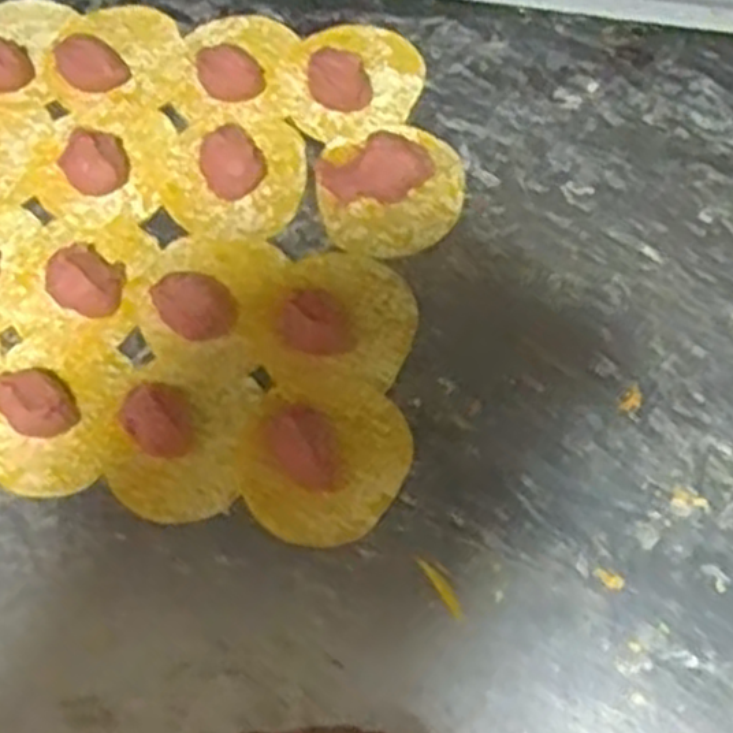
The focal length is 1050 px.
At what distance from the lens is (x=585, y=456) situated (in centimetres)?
50.7

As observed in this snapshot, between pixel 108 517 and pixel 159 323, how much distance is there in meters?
0.101

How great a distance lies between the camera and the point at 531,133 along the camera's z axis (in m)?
0.577

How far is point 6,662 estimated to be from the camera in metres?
0.478

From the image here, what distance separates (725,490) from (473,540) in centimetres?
12.1

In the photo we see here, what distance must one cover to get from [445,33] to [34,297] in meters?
0.275

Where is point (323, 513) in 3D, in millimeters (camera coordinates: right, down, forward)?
(-20, 69, 499)

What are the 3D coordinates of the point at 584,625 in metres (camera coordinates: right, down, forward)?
(0.098, 0.116, 0.478)

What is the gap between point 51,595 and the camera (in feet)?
1.611

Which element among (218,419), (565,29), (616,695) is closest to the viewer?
(616,695)

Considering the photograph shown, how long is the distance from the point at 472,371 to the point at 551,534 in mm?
88

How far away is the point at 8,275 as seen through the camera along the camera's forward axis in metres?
0.557

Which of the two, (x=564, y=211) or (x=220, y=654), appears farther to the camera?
(x=564, y=211)

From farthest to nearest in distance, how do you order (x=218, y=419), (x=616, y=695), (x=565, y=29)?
(x=565, y=29)
(x=218, y=419)
(x=616, y=695)

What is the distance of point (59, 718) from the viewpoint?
18.15 inches

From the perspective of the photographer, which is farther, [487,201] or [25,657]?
[487,201]

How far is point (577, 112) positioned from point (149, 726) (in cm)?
38.3

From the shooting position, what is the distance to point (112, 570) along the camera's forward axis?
493 mm

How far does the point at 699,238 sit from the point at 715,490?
0.438ft

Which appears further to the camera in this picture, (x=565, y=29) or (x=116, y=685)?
(x=565, y=29)

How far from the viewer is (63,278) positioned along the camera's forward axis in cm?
53.4

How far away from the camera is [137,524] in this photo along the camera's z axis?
502 mm

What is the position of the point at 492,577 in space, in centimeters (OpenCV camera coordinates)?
(5.8, 9.7, 48.7)
